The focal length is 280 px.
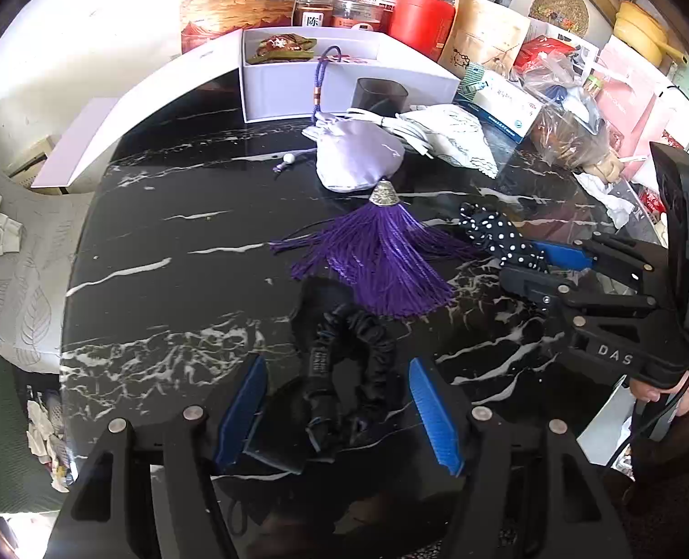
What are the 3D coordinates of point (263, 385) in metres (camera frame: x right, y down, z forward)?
(-0.032, 0.042, 0.103)

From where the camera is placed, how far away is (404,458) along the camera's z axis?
0.112 meters

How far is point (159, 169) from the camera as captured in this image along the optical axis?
0.578 ft

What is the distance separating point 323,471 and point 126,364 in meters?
0.114

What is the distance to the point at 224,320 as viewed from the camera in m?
0.131

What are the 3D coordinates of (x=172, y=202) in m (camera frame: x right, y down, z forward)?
(-0.119, -0.054, 0.162)

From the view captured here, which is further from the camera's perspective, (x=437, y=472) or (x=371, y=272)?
(x=371, y=272)

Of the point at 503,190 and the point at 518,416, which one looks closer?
the point at 518,416

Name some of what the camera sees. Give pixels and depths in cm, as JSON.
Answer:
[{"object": "black marble table", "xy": [169, 243], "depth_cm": 14.7}, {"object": "black scrunchie", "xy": [342, 365], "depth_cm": 13.1}]

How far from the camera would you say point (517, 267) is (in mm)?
157

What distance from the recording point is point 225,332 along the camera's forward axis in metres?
0.129

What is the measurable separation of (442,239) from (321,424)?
137mm

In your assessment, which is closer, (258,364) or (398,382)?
(258,364)

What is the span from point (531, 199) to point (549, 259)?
0.110 m

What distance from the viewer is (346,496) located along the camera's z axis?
9.9 cm

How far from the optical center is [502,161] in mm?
261

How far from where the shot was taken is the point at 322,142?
0.175 meters

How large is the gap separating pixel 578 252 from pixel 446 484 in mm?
170
